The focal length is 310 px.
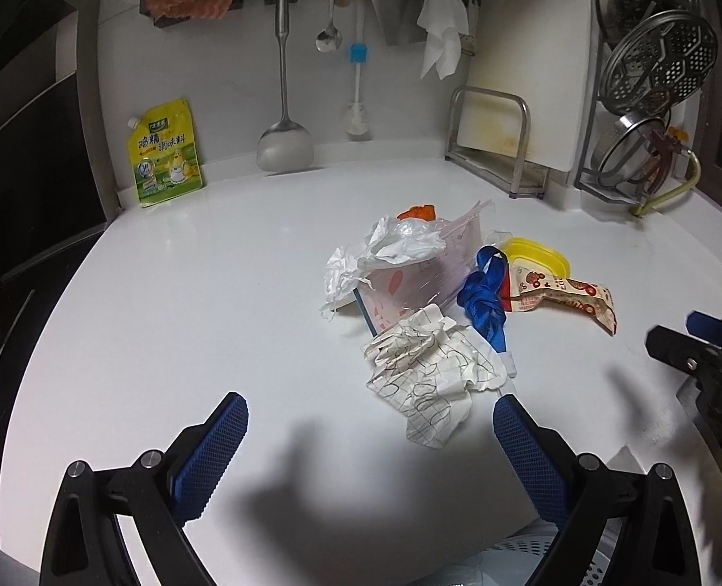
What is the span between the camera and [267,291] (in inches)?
9.80

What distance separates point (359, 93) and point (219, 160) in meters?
0.28

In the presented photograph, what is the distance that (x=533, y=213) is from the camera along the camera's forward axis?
15.62 inches

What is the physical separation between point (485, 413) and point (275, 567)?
14.2 centimetres

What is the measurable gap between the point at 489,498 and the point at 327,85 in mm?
592

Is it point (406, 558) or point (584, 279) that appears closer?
point (406, 558)

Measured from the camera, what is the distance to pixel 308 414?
0.533ft

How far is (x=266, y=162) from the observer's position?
46.2 centimetres

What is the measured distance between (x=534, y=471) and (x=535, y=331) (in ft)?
0.56

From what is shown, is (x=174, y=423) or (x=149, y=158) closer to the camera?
(x=174, y=423)

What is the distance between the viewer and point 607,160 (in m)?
0.33

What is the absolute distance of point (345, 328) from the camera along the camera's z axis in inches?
8.51

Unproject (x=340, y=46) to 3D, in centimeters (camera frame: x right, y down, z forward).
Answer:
(-3.9, -43.1, 40.7)

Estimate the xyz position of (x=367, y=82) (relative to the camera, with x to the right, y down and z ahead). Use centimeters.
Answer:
(0.8, -38.6, 46.7)

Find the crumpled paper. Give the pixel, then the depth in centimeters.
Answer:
(429, 373), 14.0 centimeters

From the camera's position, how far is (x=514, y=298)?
0.748ft

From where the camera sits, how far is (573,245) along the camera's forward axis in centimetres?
32.8

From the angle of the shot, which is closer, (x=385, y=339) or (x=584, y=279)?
(x=385, y=339)
